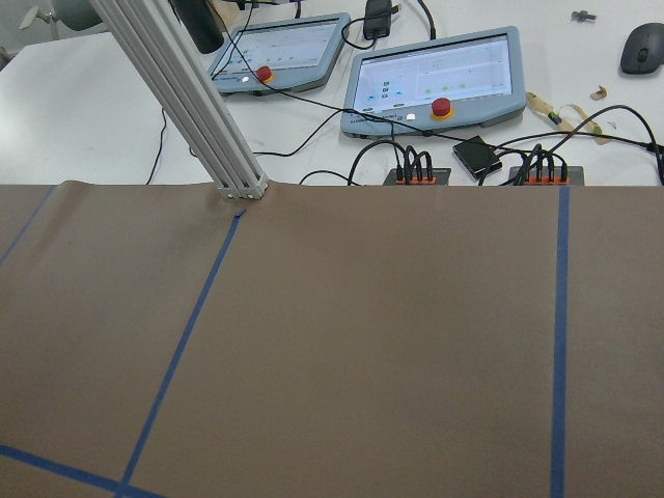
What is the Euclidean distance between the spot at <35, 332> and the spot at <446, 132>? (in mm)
662
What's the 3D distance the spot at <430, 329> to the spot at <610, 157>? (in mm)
394
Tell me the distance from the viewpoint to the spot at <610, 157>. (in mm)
658
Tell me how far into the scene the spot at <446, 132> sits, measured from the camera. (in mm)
767
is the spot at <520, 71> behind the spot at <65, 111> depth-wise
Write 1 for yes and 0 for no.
0
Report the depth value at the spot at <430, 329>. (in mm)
479
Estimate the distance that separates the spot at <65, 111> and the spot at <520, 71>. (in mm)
1067
